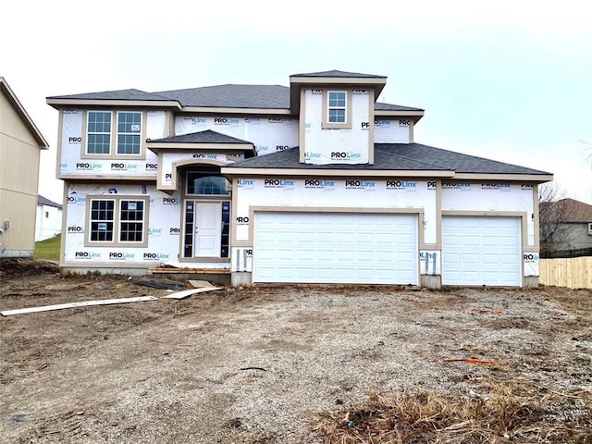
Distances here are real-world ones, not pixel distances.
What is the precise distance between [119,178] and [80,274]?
352cm

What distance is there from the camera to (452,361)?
449 cm

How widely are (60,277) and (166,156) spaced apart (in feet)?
17.4

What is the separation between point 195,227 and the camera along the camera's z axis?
12.8 meters

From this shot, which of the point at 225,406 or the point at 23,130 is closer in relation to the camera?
the point at 225,406

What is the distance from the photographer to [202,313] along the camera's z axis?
770cm

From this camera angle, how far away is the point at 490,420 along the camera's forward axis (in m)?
2.85

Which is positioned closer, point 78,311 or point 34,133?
point 78,311

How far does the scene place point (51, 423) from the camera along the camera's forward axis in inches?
124

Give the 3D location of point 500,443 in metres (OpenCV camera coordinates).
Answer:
(1.39, 1.50, 2.53)

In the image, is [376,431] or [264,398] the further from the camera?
[264,398]

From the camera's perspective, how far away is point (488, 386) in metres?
3.63

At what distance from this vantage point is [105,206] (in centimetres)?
1303

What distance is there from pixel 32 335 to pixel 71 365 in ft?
6.01

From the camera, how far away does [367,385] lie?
3771mm

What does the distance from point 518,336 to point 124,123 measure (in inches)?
505

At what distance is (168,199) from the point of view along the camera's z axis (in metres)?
13.0

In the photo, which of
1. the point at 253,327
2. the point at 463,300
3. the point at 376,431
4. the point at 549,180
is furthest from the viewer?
the point at 549,180

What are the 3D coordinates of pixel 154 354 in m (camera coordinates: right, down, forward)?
(-1.90, 1.78, 5.00)

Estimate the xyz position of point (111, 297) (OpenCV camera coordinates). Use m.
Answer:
(-4.45, 1.82, 8.98)

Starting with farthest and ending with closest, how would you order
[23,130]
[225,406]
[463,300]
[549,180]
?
[23,130], [549,180], [463,300], [225,406]

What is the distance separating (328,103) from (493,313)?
7.67 metres

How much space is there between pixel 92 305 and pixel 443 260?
9360 millimetres
